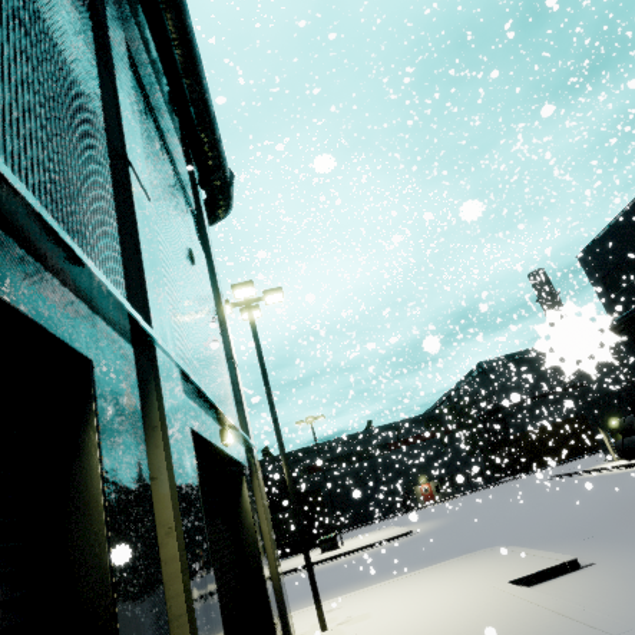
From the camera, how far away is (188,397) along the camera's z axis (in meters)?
6.84

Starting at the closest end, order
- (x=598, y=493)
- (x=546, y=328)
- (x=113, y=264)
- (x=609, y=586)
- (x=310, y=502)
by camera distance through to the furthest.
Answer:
1. (x=546, y=328)
2. (x=113, y=264)
3. (x=609, y=586)
4. (x=598, y=493)
5. (x=310, y=502)

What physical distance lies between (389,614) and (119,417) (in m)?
10.7

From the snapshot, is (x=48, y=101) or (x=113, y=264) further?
(x=113, y=264)

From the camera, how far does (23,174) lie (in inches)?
132

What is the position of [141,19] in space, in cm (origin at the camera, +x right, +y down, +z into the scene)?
(-431, -732, 1164)

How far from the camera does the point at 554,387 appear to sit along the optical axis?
62.0 m

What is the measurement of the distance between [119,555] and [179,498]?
1.18m

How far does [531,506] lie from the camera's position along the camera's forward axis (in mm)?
25937

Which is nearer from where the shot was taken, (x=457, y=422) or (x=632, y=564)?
(x=632, y=564)

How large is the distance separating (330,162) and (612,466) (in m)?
37.7

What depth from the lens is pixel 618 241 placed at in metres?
30.2

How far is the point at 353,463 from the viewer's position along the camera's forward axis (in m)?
59.1

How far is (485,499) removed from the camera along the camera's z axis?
133 ft

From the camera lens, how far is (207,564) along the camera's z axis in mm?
4719

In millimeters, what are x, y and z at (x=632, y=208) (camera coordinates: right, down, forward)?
(20065, -6895, 28445)

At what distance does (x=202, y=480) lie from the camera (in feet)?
26.2

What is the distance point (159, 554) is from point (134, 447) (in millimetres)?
958

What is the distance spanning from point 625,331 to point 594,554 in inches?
949

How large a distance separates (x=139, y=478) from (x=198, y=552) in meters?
1.08

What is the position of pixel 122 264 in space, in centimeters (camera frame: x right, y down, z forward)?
(-215, -58, 521)

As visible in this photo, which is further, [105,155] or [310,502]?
[310,502]

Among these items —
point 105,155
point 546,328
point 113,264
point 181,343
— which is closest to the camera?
point 546,328
